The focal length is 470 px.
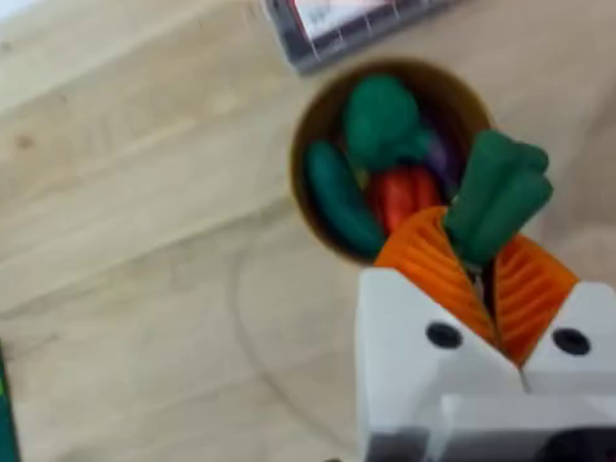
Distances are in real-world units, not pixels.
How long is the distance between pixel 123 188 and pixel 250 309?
181 millimetres

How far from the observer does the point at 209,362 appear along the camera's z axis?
1.388 feet

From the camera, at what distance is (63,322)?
1.525ft

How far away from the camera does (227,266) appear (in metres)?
0.44

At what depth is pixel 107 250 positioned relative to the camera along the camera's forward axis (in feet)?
1.54

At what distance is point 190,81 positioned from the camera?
1.567 ft

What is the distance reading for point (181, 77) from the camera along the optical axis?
0.48m

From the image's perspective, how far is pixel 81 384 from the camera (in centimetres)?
44.8

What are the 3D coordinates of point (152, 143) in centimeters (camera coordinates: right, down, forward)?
(-15.4, -8.7, 47.7)

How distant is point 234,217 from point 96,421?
22.3cm

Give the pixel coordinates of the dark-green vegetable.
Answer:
[497,193]

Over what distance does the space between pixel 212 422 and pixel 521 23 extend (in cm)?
44.3

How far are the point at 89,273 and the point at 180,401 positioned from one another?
0.507 feet

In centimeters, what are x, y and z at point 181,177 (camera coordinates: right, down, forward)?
(-12.2, -5.2, 46.4)

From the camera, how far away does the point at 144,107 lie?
485 mm
